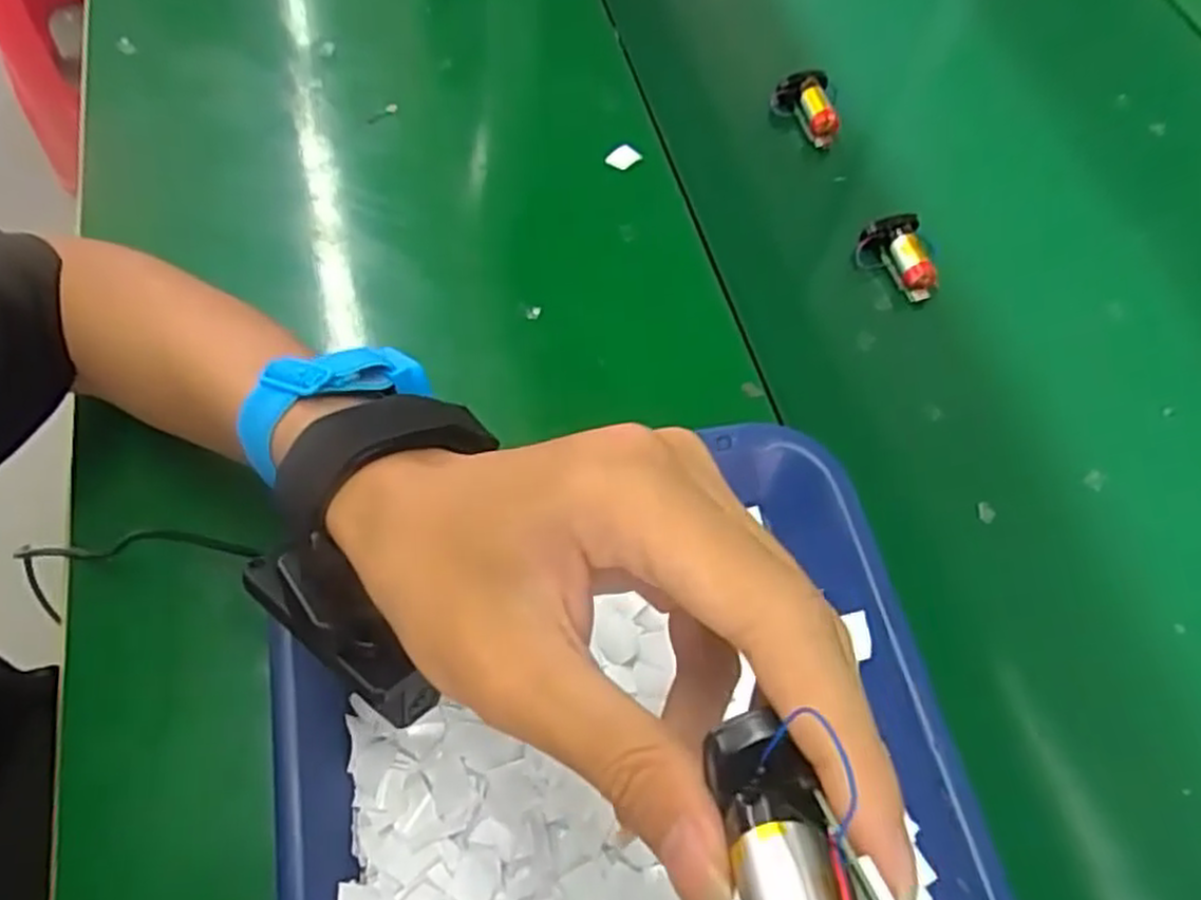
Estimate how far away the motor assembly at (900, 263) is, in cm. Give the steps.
Edges: (884, 217), (916, 305)
Real span ~ 5.3 cm
Span in the image = sqrt((916 - 884)**2 + (305 - 217)**2) = 94 px
Focal length ~ 810 px
Depth = focal length * real span / span in the image = 810 * 5.3 / 94 = 45.7 cm
